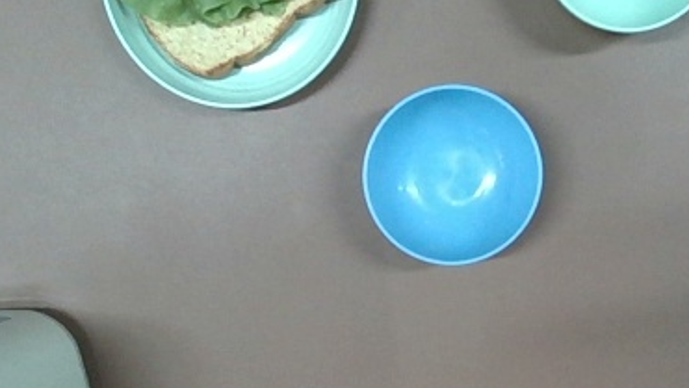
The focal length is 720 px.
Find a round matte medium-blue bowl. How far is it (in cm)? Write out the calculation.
Pixel: (454, 160)
Edges: (363, 174), (543, 174)
Size in pixels = 543 − 363 = 180 px
Real size ≈ 13.8 cm
Depth = focal length × real size ÷ size in pixels = 720 × 13.8 ÷ 180 = 55.2 cm
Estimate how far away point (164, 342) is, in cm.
62.8
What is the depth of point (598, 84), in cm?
58.4
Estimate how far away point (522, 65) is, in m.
0.58
